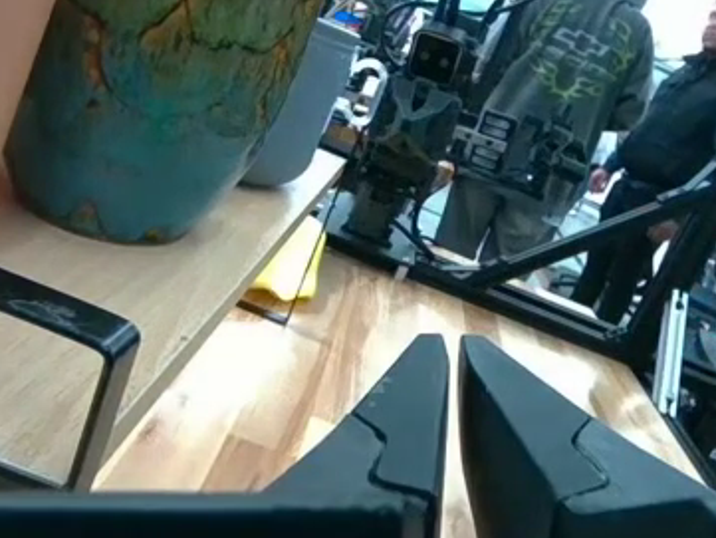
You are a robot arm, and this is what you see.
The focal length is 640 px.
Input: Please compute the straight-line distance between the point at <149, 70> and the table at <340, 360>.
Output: Between the point at <149, 70> and the table at <340, 360>, the distance is 369 millimetres.
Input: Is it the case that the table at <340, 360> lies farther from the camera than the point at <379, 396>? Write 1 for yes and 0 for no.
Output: 1
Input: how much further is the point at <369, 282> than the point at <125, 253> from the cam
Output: The point at <369, 282> is more remote from the camera than the point at <125, 253> by 501 millimetres.
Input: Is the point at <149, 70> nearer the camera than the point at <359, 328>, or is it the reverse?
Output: The point at <149, 70> and the point at <359, 328> differ in depth, and the closer of them is the point at <149, 70>.
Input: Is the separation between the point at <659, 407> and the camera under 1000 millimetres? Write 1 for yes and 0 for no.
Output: 1
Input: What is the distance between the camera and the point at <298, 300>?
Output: From the viewpoint of this photo, the point at <298, 300> is 608 millimetres away.
